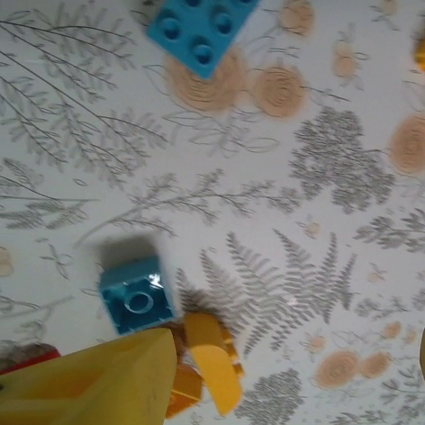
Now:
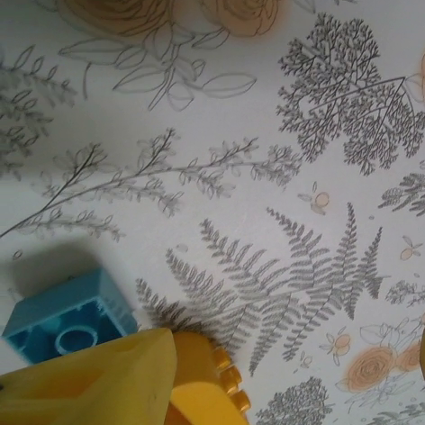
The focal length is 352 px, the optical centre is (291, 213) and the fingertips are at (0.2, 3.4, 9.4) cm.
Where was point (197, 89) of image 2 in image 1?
[241, 146]
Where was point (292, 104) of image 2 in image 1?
[300, 161]
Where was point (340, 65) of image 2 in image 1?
[335, 138]
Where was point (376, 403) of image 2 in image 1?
[341, 403]
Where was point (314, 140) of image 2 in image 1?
[312, 185]
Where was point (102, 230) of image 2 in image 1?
[163, 229]
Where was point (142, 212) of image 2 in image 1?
[191, 221]
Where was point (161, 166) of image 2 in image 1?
[209, 192]
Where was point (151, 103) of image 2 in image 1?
[211, 151]
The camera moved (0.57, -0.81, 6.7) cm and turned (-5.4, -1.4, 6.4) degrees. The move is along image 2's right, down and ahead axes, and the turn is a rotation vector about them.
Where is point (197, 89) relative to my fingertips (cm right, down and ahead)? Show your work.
In image 1: (241, 146)
Lens distortion: small
Without the rotation = (241, 146) rotated by (5.4, 1.4, -6.4) degrees = (240, 117)
Disparity in x = 240 − 197 = 43 px
Pixels from centre = 240 − 291 = -51 px
Depth = (focal length × move right − pixels from centre × move ahead) / disparity = (352 × 0.57 − (-51) × 6.7) / 43 = (200.64 − (-341.7)) / 43 = 542.34 / 43 = 12.6 cm
Right of the camera = (x − centre x) × depth / focal length = (197 − 291) × 12.6 / 352 = -3.4 cm
Down from the camera = (y − centre y) × depth / focal length = (89 − 213) × 12.6 / 352 = -4.4 cm
From the fingertips = (right, down, depth) − fingertips = (-3.4, -4.4, 12.6) − (0.2, 3.4, 9.4) = (-3.6, -7.8, 3.2) cm
Would closing now pinch that exact spot? no
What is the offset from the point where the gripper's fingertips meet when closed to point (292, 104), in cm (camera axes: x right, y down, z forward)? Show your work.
In image 1: (300, 161)
Lens distortion: small
Without the rotation = (300, 161) rotated by (5.4, 1.4, -6.4) degrees = (301, 125)
Disparity in y = 125 − 104 = 21 px
Pixels from centre = 125 − 213 = -88 px
Depth = (focal length × move down − pixels from centre × move ahead) / disparity = (352 × (-0.81) − (-88) × 6.7) / 21 = (-285.12 − (-589.6)) / 21 = 304.48 / 21 = 14.5 cm
Right of the camera = (x − centre x) × depth / focal length = (292 − 291) × 14.5 / 352 = 0.0 cm
Down from the camera = (y − centre y) × depth / focal length = (104 − 213) × 14.5 / 352 = -4.5 cm
From the fingertips = (right, down, depth) − fingertips = (0.0, -4.5, 14.5) − (0.2, 3.4, 9.4) = (-0.2, -7.9, 5.1) cm
Would closing now pinch that exact spot? no
